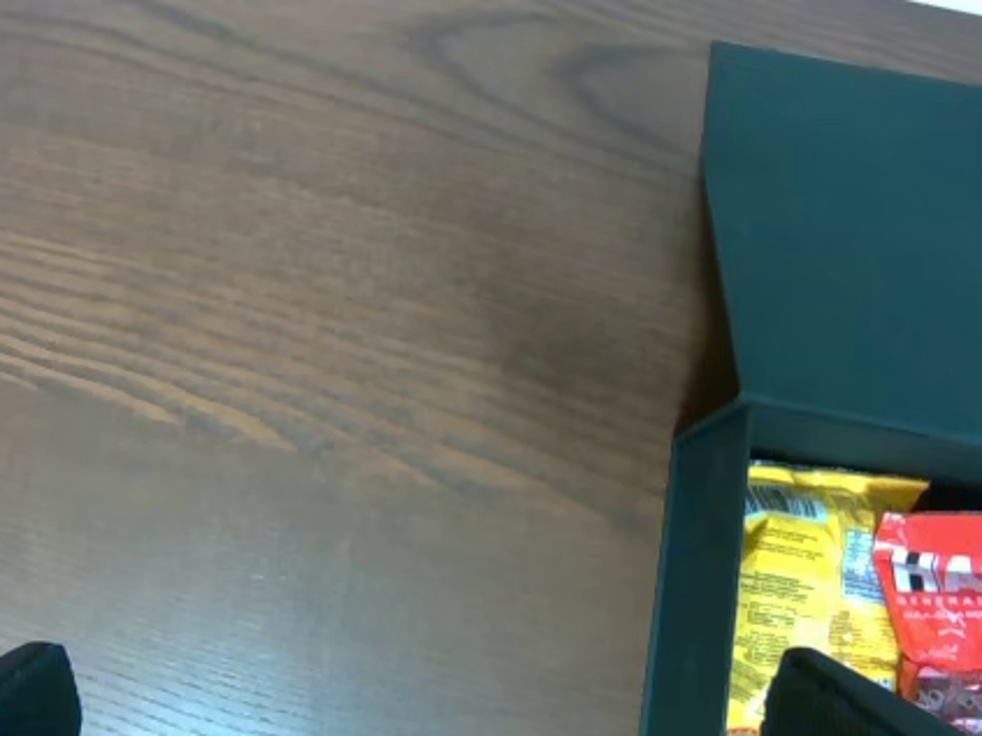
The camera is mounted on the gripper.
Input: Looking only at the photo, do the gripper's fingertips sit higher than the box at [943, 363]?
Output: no
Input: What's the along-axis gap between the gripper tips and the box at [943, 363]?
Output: 9.3 in
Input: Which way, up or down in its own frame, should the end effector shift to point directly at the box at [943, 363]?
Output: down
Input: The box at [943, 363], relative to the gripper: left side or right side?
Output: right
